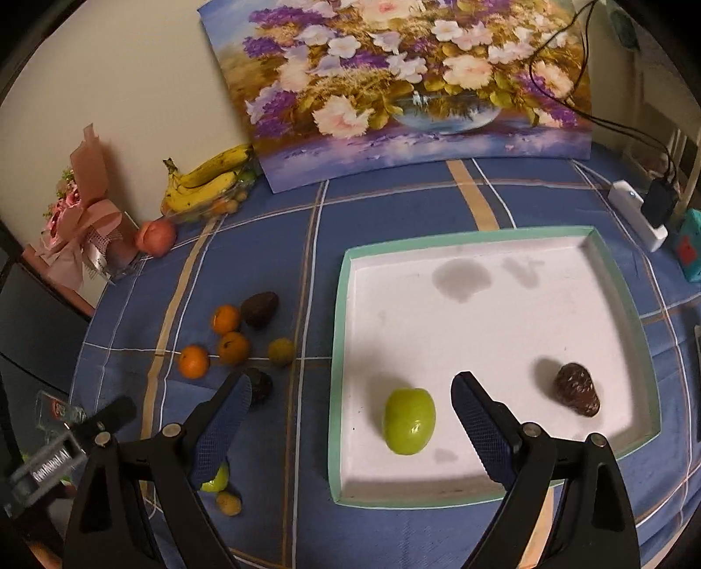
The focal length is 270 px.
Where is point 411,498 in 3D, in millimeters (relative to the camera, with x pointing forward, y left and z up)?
(163, -48, -153)

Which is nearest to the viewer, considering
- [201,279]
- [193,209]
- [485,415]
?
[485,415]

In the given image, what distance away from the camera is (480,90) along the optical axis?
0.879 ft

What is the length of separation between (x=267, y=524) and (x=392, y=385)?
178 millimetres

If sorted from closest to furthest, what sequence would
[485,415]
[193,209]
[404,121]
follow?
[485,415], [404,121], [193,209]

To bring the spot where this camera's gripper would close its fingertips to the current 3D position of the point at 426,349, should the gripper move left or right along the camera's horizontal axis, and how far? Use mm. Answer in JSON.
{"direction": "right", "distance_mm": 66}

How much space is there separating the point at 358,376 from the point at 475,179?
30.5 centimetres

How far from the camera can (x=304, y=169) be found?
399mm

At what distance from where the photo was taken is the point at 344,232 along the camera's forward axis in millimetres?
327

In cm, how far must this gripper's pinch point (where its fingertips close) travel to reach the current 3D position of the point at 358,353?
11.3

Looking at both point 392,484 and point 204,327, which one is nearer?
point 392,484

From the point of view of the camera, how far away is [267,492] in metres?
0.191

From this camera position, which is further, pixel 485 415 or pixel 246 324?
pixel 246 324

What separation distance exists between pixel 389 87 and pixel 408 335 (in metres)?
0.339

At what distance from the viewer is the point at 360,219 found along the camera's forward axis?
0.330 m

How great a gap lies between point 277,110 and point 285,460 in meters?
0.453

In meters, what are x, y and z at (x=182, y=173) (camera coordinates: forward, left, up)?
(0.467, 0.374, 0.284)

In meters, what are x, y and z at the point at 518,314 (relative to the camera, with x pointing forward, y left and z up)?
(0.215, -0.157, -0.013)

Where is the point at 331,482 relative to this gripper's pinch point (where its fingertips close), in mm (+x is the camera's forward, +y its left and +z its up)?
(33, 14, -96)

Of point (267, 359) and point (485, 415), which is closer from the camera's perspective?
point (485, 415)

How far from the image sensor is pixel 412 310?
9.79 inches

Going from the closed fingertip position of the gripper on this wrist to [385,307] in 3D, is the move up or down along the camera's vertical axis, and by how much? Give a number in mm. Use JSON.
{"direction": "up", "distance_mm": 30}

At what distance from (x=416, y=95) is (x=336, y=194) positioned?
198mm

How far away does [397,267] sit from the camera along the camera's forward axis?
0.277 meters

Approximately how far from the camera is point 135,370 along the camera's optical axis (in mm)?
315

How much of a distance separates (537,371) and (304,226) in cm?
32.3

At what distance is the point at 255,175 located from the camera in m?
0.459
